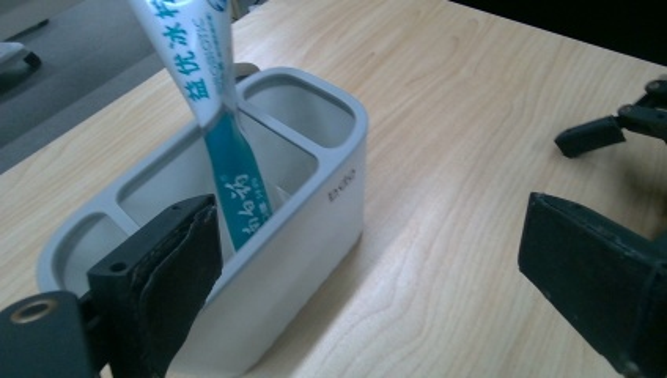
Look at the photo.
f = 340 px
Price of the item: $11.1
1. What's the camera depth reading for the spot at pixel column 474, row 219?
10.0 in
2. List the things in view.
Compartment holder, white and teal tube, wooden table, black gripper fingers, black mechanical part, grey floor
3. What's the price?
The price is $11.1.
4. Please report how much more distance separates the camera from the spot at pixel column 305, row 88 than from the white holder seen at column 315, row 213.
1.2 in
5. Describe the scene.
A pale holder with several compartments stands on a light wood-grain table, with a white and teal tube upright inside it. Black gripper fingers reach in from the left and right edges. Another black mechanical part is visible at the upper right, and a grey floor shows at the upper left.
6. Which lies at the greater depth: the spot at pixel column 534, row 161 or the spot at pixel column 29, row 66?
the spot at pixel column 29, row 66
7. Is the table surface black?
No, it's light wood.
